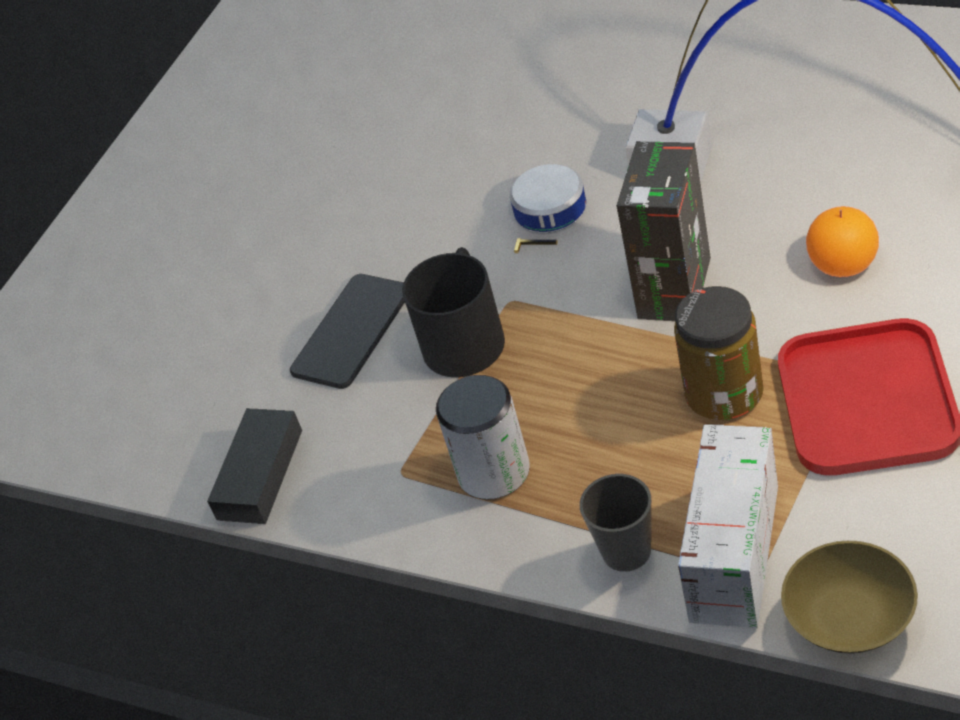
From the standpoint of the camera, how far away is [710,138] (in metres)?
1.97

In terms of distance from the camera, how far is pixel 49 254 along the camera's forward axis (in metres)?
2.09

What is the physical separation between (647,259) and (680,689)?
1.01 m

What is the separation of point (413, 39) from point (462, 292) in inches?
21.16

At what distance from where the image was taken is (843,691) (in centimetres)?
249.6

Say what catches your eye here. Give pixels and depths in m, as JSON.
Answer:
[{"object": "hex key", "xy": [533, 242], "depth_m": 1.923}, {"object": "cup", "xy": [616, 511], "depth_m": 1.605}]

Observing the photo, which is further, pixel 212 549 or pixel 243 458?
pixel 212 549

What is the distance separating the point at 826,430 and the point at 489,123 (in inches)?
25.58

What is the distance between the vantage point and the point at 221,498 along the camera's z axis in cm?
171.7

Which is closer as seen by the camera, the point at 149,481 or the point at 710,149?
the point at 149,481

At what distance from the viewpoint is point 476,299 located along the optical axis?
5.722 feet

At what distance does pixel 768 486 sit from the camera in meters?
1.56

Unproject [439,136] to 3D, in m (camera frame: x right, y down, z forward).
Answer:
(-0.050, -0.275, 2.093)

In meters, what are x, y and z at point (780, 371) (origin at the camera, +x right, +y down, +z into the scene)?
(0.301, 0.012, 1.705)

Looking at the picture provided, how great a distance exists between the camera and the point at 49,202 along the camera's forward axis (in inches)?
144.53

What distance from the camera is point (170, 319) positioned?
196.3cm

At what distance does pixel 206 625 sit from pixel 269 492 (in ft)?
3.77

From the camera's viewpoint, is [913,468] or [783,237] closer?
[913,468]
